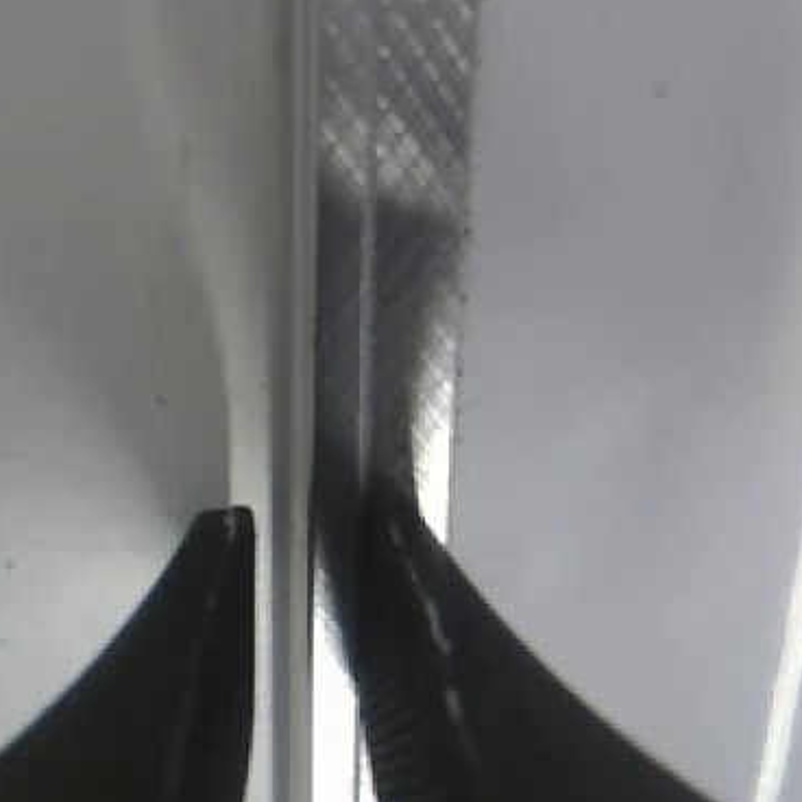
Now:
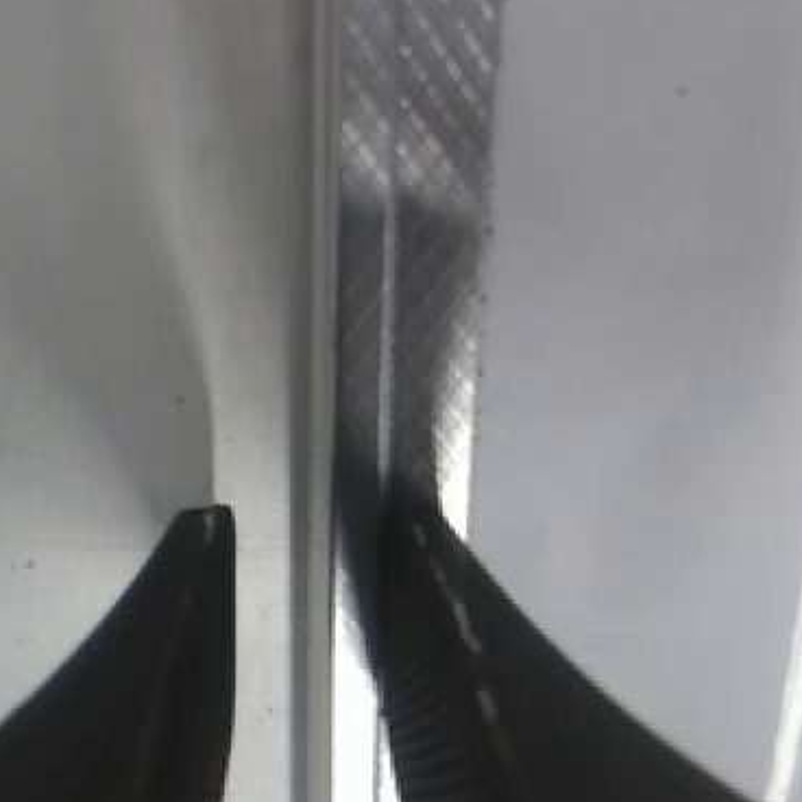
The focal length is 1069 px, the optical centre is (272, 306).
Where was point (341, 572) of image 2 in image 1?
[320, 571]
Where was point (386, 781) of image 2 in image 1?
[365, 781]
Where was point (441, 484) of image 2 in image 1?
[419, 484]
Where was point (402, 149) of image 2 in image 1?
[380, 149]
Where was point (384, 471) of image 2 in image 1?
[363, 471]
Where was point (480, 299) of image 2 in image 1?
[459, 298]
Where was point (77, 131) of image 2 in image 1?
[61, 127]
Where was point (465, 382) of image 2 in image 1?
[444, 382]
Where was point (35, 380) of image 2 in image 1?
[18, 378]
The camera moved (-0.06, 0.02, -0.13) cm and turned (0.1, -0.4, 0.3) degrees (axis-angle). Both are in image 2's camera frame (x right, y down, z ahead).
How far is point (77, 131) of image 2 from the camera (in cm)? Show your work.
Match in image 1: (61, 127)
Lens distortion: small
With the camera's turn undone = (61, 127) rotated by (-0.1, 0.4, -0.3) degrees = (68, 130)
Parallax in x = 68 - 77 = -9 px, too small to triangulate
Estimated depth ≈ 10.7 cm
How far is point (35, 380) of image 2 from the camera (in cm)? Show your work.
Match in image 1: (18, 378)
Lens distortion: small
With the camera's turn undone = (18, 378) rotated by (-0.1, 0.4, -0.3) degrees = (26, 381)
Parallax in x = 26 - 35 = -9 px, too small to triangulate
Estimated depth ≈ 11.6 cm
